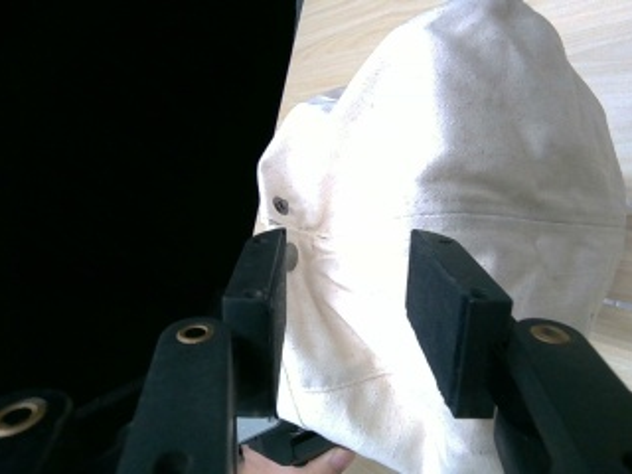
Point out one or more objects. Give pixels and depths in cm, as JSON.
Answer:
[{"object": "small metal eyelet", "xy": [281, 206], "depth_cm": 20.2}, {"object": "crown", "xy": [447, 198], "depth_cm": 13.9}]

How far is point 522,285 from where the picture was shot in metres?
0.15

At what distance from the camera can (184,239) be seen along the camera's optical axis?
1136mm

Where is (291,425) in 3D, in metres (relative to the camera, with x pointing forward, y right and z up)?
(0.248, -0.014, -0.110)

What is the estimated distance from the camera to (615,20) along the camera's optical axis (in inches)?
12.50

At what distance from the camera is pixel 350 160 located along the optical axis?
177 millimetres

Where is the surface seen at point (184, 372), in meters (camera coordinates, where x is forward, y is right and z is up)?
(0.063, -0.019, -0.020)

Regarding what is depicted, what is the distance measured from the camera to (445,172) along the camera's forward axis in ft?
0.45

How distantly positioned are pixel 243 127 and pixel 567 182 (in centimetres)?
110.1

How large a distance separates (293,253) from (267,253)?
0.324 feet

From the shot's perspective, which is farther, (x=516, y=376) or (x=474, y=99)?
(x=474, y=99)

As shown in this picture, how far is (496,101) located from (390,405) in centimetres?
12.3

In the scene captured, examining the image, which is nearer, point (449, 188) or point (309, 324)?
point (449, 188)

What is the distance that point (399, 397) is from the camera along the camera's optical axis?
0.577ft

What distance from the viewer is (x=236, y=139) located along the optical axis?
117.5 centimetres

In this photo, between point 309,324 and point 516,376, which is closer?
point 516,376

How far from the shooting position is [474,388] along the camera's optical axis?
0.259ft

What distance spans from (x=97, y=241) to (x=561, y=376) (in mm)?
1109
